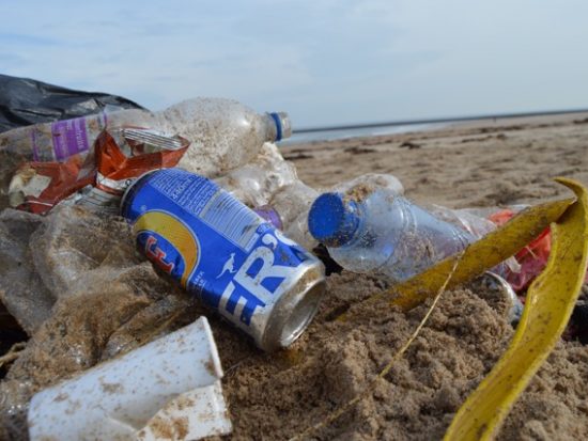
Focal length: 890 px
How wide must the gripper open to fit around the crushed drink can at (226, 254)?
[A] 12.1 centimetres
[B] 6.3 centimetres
[B] 6.3 centimetres
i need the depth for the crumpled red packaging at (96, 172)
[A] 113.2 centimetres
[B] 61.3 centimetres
[B] 61.3 centimetres
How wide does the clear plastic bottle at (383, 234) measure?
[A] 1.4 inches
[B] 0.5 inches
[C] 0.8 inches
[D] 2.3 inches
[D] 2.3 inches
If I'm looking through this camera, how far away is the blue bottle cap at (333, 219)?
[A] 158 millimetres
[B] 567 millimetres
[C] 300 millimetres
[B] 567 millimetres
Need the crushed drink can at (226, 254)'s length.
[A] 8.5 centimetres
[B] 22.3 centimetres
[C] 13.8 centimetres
[C] 13.8 centimetres
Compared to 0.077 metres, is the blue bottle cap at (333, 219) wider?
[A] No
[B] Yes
[A] No
